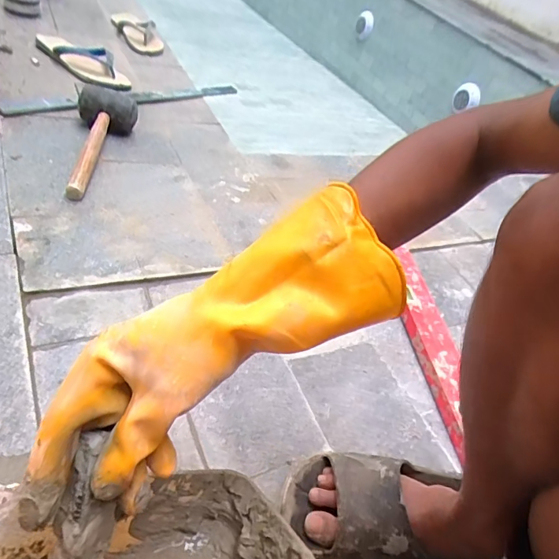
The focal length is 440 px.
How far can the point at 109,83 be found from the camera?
3.064 ft

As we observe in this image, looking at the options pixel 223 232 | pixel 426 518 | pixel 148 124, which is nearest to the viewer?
pixel 426 518

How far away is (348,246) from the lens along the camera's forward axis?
289 millimetres

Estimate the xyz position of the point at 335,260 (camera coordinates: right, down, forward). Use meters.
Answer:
(0.036, -0.012, 0.286)

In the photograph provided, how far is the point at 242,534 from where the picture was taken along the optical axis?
34.9cm

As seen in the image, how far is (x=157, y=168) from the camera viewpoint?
0.81 meters

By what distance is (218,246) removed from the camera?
70.7 centimetres

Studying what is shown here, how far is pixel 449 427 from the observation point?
0.60 m

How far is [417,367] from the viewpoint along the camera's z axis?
0.67 m

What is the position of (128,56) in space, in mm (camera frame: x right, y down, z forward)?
(-353, -522, 1039)

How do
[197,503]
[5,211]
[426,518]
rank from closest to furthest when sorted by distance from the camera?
1. [197,503]
2. [426,518]
3. [5,211]

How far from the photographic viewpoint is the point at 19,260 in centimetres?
56.6

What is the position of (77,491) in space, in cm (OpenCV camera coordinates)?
(-11.8, 12.4, 26.0)

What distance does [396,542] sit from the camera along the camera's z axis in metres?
0.42

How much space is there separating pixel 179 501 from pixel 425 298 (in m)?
0.53

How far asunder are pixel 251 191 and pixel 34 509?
0.67 meters

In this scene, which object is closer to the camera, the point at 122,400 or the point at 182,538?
the point at 122,400

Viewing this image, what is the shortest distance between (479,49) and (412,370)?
244.1 centimetres

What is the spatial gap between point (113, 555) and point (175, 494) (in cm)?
5.8

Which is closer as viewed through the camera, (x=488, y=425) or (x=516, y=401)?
(x=516, y=401)

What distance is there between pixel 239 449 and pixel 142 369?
285 millimetres

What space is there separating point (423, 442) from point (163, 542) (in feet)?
1.19

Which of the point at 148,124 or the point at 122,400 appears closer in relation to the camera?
the point at 122,400
